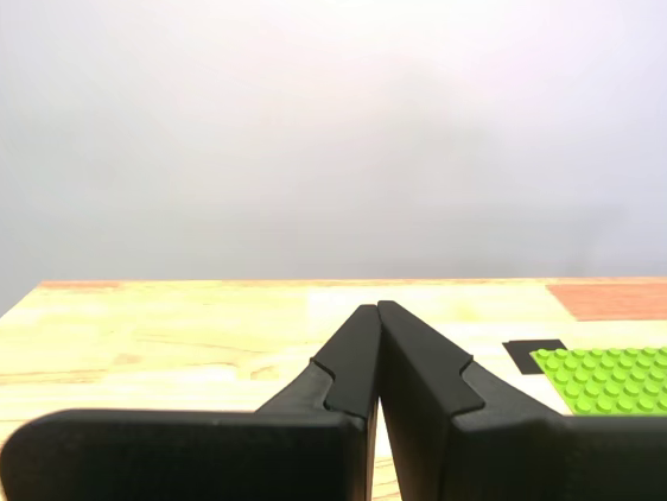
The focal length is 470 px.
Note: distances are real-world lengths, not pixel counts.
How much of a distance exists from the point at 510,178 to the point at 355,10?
49.1cm

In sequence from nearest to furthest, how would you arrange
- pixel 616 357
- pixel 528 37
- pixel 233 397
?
pixel 233 397 → pixel 616 357 → pixel 528 37

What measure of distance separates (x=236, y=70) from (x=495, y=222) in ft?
2.159

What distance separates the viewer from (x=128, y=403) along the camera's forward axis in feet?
1.129

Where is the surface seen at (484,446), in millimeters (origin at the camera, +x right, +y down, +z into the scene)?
(16, 20, 49)

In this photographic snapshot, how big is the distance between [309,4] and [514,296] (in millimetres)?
672

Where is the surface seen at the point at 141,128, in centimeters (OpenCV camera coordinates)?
(-38.5, -24.5, 92.6)

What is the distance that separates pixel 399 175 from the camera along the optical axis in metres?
1.017

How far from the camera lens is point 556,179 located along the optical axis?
1.044 meters

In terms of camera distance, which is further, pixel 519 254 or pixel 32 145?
pixel 519 254

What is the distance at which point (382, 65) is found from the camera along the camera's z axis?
3.023 ft

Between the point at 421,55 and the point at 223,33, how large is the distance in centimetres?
38.8

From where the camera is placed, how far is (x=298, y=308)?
18.61 inches

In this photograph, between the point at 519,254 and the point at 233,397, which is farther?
the point at 519,254

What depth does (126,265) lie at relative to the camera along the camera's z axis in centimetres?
104.4

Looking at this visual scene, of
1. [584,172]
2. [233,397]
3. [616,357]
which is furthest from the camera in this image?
[584,172]

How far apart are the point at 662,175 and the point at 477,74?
0.508 metres

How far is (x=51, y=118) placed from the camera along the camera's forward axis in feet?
2.959

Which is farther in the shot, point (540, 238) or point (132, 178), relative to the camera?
point (540, 238)

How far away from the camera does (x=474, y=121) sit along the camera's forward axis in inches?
38.56

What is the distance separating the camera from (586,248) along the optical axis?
1121 mm

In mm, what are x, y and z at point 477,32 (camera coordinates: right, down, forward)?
(285, -431, 907)

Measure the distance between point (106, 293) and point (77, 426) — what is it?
50.7cm
